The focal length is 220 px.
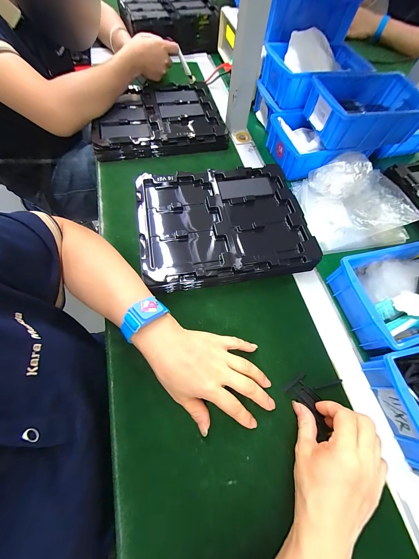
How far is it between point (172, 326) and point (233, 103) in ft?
1.549

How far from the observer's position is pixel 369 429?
237 millimetres

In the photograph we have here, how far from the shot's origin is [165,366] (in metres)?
0.249

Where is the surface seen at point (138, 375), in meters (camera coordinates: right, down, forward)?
(-0.094, 0.127, 0.294)

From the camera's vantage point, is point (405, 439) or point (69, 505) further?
point (405, 439)

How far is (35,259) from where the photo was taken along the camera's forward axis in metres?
0.252

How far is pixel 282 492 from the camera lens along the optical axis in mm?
249

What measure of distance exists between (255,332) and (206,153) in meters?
0.392

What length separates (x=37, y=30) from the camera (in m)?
0.520

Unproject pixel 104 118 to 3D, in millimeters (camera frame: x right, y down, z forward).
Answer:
(-211, -324, 451)

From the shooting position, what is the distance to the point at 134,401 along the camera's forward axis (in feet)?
0.925

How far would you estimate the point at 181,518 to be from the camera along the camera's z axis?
0.237m

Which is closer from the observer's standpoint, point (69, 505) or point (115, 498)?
point (69, 505)

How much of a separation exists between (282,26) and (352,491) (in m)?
0.784

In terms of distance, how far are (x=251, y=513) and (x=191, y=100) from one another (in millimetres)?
732

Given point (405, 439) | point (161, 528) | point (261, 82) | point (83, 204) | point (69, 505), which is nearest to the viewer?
point (69, 505)

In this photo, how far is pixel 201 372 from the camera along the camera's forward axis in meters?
0.251

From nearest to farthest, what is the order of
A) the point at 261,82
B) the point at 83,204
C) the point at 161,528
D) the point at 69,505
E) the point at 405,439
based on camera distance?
1. the point at 69,505
2. the point at 161,528
3. the point at 405,439
4. the point at 261,82
5. the point at 83,204

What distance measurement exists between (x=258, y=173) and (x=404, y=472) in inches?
18.80

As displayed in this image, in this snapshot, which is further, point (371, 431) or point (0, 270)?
point (371, 431)

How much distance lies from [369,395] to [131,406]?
31.2cm

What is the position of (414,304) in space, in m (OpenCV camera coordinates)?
(0.284, 0.035, 0.309)

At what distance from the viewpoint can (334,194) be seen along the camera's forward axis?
0.432m
